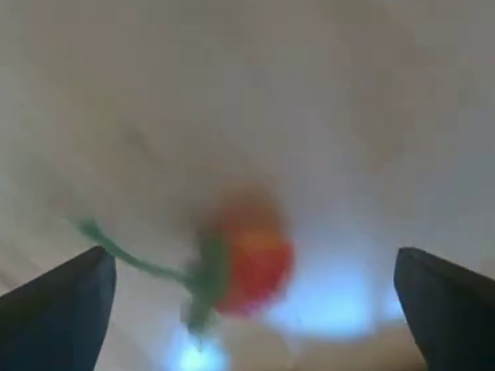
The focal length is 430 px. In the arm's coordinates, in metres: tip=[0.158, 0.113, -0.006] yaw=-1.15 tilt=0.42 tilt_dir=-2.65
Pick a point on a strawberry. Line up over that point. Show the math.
Strawberry: pixel (250, 267)
Where the gripper would land: (262, 264)
Offset right in the picture ≈ -0.003 m
Offset up in the picture ≈ -0.002 m
Picture right, in the arm's axes = (cos(yaw), sin(yaw)) = (cos(-1.15), sin(-1.15)) = (0.408, -0.913)
Picture up, in the arm's axes = (-sin(yaw), cos(yaw)) = (0.913, 0.408)
Move = offset right × picture right + offset up × picture up = -0.003 × (0.408, -0.913) + (-0.002) × (0.913, 0.408) = (-0.003, 0.002) m
Goal = tip + move = (0.158, 0.113) + (-0.003, 0.002) = (0.155, 0.115) m
Distance to move = √((-0.003)² + 0.002²) = 0.004 m
Already lined up (within 0.02 m)? 0.004 < 0.02, so yes
